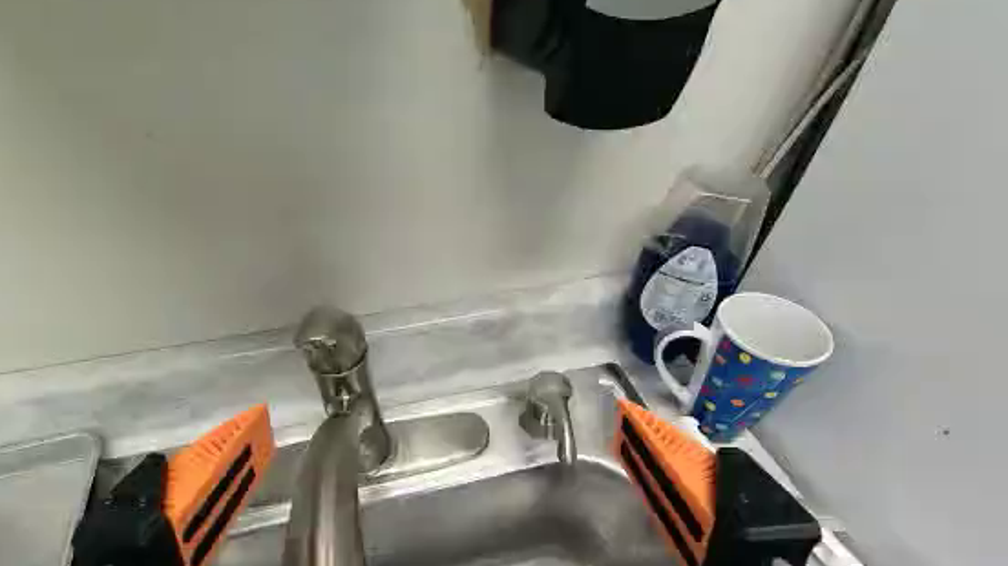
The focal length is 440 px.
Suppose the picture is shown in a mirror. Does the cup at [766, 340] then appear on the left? yes
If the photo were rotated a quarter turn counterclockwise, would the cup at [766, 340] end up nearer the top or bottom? top
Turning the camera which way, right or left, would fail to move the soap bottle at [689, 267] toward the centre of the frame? left
